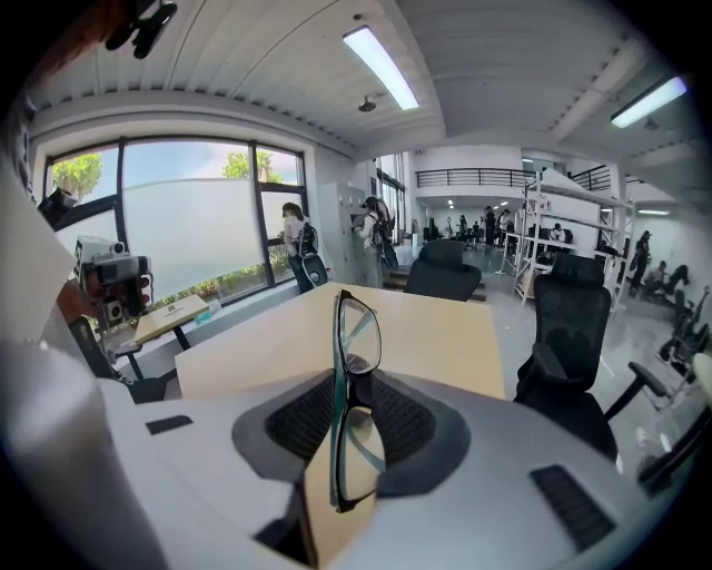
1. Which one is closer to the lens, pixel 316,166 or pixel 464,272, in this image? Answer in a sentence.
In the comparison between pixel 316,166 and pixel 464,272, the closer to the camera is pixel 464,272.
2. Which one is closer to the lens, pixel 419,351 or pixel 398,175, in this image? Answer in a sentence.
In the comparison between pixel 419,351 and pixel 398,175, the closer to the camera is pixel 419,351.
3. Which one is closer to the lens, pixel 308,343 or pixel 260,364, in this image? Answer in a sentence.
In the comparison between pixel 308,343 and pixel 260,364, the closer to the camera is pixel 260,364.
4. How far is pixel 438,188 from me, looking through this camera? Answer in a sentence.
The camera is separated from pixel 438,188 by 417.8 centimeters.
